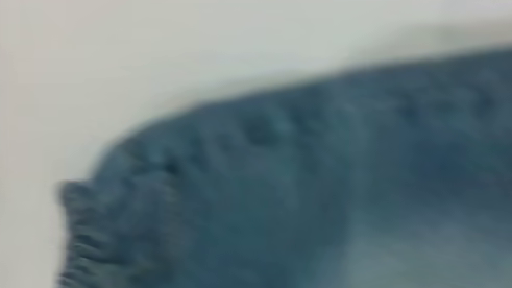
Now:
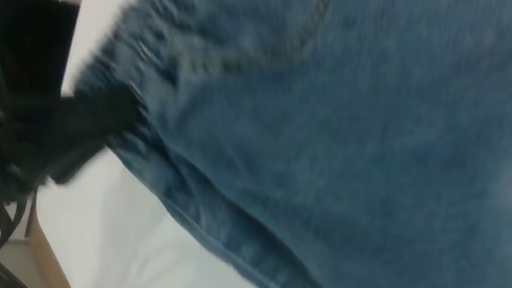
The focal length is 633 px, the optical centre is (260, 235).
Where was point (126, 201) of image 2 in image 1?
out of view
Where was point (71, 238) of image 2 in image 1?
out of view
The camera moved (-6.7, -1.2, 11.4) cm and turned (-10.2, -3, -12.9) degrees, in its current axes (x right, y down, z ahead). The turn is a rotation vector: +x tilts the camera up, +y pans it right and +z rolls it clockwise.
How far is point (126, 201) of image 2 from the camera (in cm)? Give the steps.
In image 1: out of view, so can't triangulate
Depth by eye ≈ 54.1 cm
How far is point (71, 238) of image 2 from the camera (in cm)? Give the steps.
In image 1: out of view, so can't triangulate
Depth by eye ≈ 64.5 cm
